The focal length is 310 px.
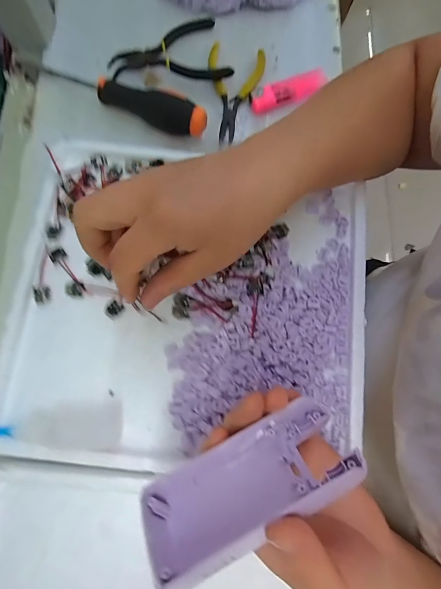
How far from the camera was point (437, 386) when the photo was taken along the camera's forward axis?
177mm

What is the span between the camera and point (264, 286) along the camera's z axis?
0.248 m

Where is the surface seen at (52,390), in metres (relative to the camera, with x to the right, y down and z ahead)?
(-0.124, 0.071, 0.231)

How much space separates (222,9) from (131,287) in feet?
1.061

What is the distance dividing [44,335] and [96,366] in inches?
1.85

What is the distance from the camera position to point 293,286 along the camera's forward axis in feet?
0.830

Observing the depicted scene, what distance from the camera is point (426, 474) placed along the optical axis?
183 mm

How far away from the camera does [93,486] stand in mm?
216

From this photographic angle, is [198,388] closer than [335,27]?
Yes

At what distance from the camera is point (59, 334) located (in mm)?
243

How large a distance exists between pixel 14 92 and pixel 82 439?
0.335m

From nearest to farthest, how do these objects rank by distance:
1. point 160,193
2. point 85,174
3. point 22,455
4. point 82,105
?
1. point 160,193
2. point 22,455
3. point 85,174
4. point 82,105

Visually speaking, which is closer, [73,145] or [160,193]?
[160,193]

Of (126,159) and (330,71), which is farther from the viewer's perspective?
(330,71)

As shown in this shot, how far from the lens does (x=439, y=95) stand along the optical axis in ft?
0.748

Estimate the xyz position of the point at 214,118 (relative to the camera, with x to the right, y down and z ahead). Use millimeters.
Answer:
(-6, -171, 305)

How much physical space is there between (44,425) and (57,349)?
5.4 cm

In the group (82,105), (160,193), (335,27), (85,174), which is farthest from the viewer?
(335,27)

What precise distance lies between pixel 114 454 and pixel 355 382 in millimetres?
185

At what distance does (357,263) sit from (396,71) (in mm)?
153

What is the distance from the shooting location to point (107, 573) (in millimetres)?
214

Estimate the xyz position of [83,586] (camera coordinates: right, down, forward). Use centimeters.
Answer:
(-9.3, 19.8, 21.3)

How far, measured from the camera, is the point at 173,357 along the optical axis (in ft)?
0.790
